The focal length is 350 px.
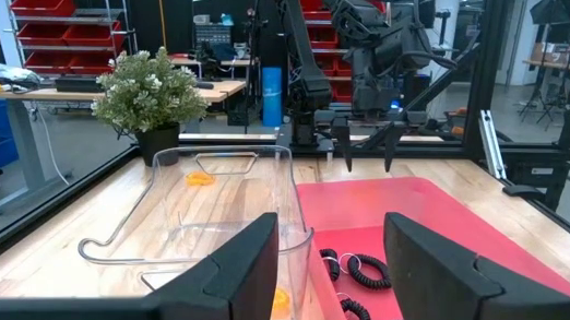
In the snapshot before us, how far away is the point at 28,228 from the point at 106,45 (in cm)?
370.2

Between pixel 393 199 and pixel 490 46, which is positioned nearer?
pixel 393 199

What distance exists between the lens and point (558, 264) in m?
0.402

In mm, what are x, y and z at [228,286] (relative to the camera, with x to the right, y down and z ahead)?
(-10, 22, 62)

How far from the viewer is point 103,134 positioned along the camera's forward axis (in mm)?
3509

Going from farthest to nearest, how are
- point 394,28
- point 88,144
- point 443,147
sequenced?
1. point 88,144
2. point 443,147
3. point 394,28

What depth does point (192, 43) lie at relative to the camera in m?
3.900

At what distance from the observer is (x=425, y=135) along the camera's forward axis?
0.835m

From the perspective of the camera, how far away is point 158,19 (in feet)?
12.559

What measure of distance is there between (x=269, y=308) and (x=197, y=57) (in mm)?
3831

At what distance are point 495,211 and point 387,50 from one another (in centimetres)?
30.0

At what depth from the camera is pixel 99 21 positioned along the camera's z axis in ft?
11.752

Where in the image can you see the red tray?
(462, 241)

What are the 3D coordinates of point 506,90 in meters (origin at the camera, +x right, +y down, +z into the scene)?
(2.567, -0.811, 3.975)

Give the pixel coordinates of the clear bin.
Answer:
[222,221]

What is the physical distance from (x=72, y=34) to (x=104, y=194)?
3.763 metres

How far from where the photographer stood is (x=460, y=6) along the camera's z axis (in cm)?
379.0

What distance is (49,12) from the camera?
11.609 ft
